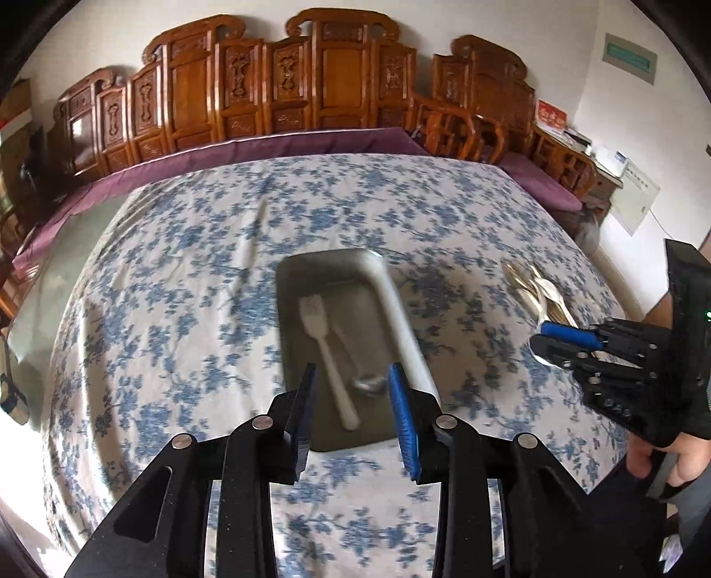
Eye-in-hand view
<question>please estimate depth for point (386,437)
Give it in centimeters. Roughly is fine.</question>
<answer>23 centimeters</answer>
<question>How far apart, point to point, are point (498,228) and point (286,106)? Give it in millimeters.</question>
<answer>1053 millimeters</answer>
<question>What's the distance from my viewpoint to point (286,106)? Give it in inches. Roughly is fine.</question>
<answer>38 inches</answer>
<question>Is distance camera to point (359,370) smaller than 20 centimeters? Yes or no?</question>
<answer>no</answer>
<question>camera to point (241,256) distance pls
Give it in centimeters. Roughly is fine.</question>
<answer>36 centimeters</answer>
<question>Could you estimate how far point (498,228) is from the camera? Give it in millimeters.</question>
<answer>471 millimeters</answer>
